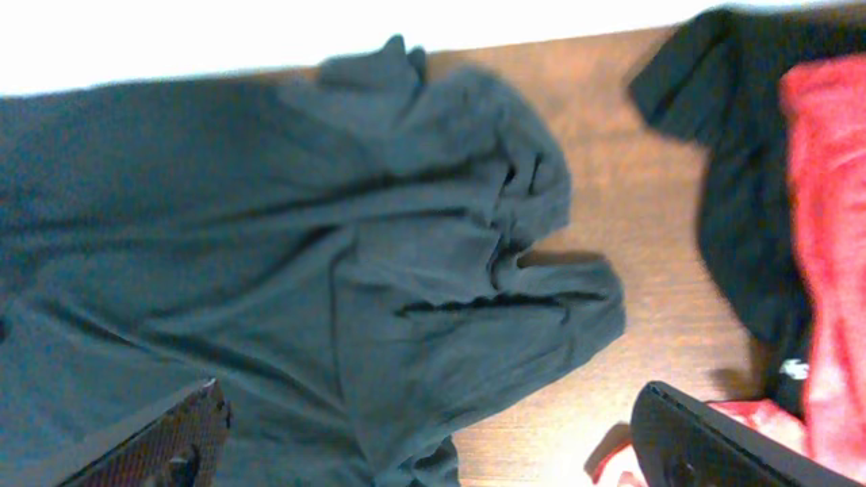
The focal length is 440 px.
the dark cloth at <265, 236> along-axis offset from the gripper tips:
30.9 cm
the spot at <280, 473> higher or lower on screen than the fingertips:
lower
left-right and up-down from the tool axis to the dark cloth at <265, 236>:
15.7 cm left; 9.7 cm down
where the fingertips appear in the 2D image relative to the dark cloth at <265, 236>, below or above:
below
